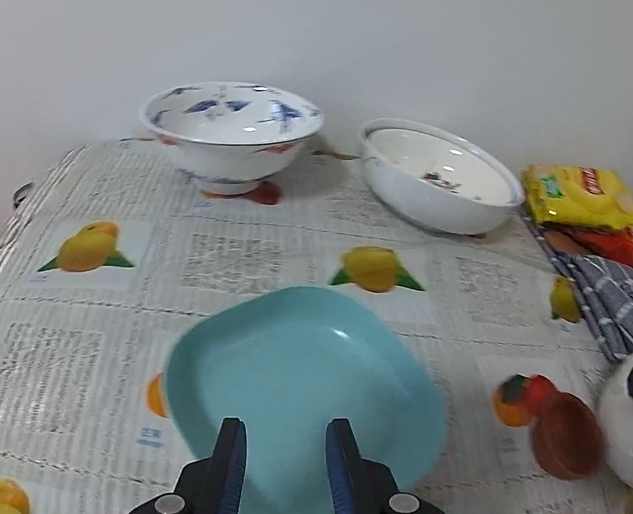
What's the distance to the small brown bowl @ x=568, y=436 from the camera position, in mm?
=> 232 mm
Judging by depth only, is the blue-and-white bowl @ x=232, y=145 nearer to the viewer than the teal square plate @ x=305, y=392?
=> no
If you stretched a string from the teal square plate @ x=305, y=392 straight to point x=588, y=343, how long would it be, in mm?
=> 323 mm
